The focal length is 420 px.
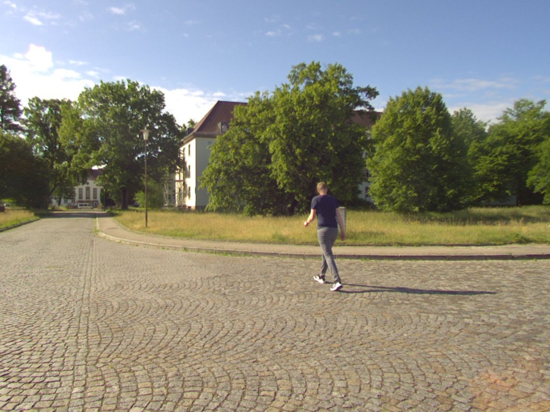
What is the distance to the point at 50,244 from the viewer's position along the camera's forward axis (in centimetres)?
1518

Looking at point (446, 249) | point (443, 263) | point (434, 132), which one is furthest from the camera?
point (434, 132)

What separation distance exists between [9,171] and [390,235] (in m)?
53.9

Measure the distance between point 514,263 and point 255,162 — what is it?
25342 mm

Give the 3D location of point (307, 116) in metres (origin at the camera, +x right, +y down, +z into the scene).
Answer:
(2.46, -6.78, 33.38)

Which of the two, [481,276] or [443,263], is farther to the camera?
[443,263]

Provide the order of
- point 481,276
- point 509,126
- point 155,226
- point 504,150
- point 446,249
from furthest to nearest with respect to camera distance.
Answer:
point 509,126
point 504,150
point 155,226
point 446,249
point 481,276

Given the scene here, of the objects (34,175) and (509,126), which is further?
(509,126)

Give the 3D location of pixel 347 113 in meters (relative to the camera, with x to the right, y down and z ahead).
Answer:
(6.25, -7.92, 38.04)

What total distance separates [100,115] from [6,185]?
52.1 feet

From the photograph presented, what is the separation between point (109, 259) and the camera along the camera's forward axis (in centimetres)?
1098

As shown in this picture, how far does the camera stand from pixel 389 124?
1706 inches

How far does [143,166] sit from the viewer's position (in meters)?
55.9

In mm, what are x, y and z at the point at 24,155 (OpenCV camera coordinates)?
(-33075, -6539, 52450)

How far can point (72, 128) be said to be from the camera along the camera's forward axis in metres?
52.9

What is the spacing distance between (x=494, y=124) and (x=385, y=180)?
4135 centimetres

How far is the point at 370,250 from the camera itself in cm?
1268

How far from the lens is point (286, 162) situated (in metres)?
28.2

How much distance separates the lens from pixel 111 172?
2125 inches

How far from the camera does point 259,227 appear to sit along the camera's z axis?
63.5 feet

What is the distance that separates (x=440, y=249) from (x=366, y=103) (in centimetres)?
2603

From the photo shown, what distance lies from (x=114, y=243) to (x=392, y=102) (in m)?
35.5

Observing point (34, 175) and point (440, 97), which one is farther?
point (34, 175)
